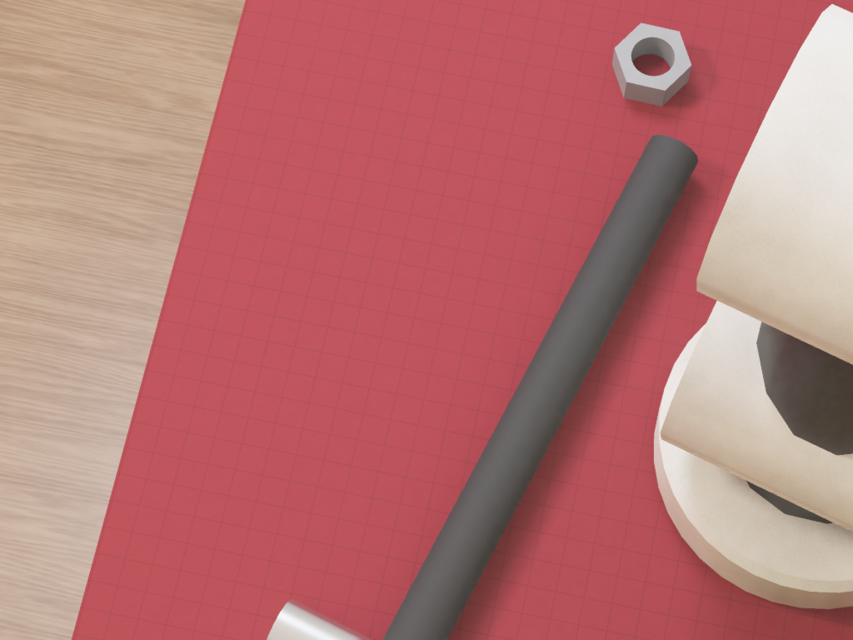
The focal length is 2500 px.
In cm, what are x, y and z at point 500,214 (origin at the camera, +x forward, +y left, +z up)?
(116.2, -3.4, 4.9)

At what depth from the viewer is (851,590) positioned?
1.064 metres

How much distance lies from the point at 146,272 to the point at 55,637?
0.291 meters

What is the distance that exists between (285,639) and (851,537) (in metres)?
0.246

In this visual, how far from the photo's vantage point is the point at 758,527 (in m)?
1.071

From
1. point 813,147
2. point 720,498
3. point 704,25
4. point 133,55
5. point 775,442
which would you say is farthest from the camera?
point 133,55

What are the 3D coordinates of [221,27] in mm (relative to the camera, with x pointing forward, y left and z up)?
(1993, 163, 234)

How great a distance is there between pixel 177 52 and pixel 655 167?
90.6 centimetres

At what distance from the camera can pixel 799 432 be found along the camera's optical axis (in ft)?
3.220

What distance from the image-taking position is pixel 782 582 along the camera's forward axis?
1.065 m

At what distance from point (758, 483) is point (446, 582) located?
142mm

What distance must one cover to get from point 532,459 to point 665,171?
0.495ft

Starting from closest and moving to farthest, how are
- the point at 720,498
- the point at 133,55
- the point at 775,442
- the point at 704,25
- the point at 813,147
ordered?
the point at 813,147 → the point at 775,442 → the point at 720,498 → the point at 704,25 → the point at 133,55

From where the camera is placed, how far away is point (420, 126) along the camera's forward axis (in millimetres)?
1179

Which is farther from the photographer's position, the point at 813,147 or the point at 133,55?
the point at 133,55

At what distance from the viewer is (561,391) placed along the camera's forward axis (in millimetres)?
1106

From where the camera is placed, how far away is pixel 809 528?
1.070 metres

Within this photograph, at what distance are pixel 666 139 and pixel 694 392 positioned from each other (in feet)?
0.623

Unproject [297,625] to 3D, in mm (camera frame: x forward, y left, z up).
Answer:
(1063, 55, -130)

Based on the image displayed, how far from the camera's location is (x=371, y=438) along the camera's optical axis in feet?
3.681

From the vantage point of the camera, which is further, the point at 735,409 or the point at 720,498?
the point at 720,498

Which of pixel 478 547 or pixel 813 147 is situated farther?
pixel 478 547

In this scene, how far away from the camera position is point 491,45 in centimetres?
119.5
